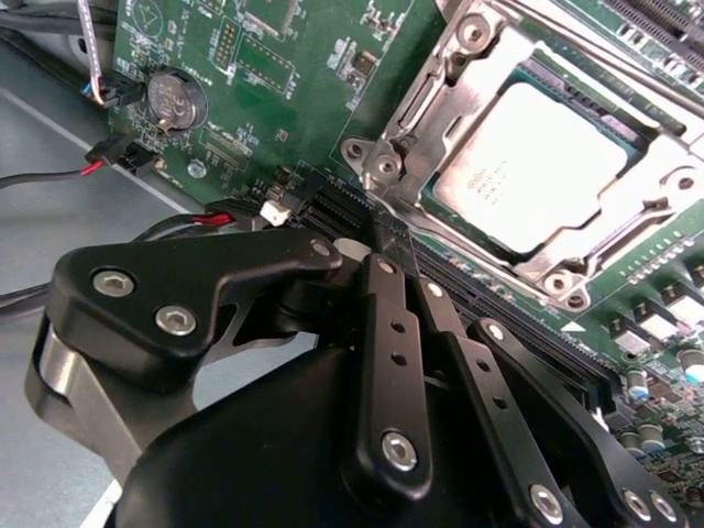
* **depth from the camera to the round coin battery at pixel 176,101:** 15.7 centimetres.
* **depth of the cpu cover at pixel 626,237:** 13.1 centimetres.
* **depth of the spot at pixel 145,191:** 18.4 centimetres.
